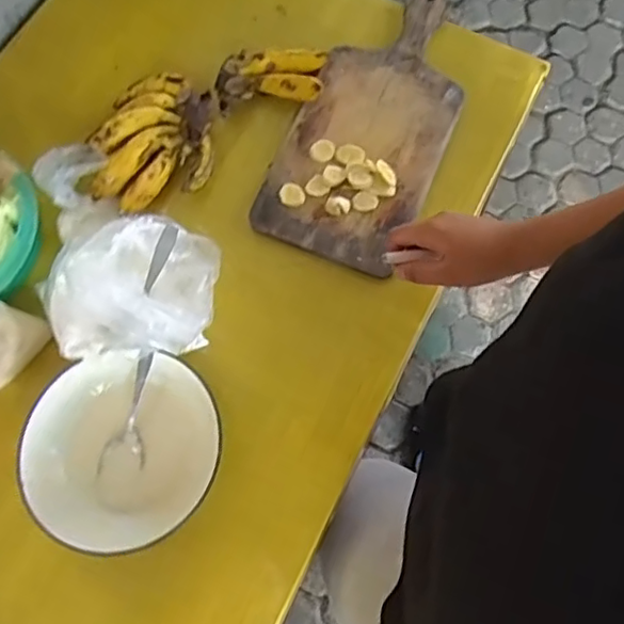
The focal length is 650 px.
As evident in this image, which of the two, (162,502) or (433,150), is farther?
(433,150)

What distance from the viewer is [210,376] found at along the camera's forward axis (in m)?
0.665

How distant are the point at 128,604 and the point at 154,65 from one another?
590 mm

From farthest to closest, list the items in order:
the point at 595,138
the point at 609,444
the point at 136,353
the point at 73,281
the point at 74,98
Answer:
the point at 595,138 > the point at 74,98 > the point at 136,353 > the point at 73,281 > the point at 609,444

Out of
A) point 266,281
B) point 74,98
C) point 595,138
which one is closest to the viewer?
point 266,281

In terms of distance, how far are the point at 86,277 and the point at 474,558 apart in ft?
1.240

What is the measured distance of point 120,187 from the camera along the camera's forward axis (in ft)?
2.241

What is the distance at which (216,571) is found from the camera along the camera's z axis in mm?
622

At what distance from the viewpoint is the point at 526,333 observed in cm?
36.8

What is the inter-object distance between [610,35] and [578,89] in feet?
0.755

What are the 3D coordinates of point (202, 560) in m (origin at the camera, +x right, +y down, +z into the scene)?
(-0.099, 0.226, 0.625)

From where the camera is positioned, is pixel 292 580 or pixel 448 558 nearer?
pixel 448 558

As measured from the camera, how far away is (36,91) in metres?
0.779

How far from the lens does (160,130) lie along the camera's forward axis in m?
0.708

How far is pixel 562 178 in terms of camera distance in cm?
160.6

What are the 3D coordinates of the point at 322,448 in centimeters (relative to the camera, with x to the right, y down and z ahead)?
(1.1, 13.0, 63.7)

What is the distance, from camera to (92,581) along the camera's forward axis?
2.045 ft

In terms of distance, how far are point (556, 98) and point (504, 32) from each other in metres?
0.249

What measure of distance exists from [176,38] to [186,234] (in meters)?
0.310

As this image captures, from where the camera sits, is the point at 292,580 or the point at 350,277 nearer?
the point at 292,580

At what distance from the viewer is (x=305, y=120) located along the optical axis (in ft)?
2.404

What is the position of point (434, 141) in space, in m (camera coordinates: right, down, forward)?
(0.142, -0.198, 0.726)

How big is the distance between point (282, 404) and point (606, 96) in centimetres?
150.9
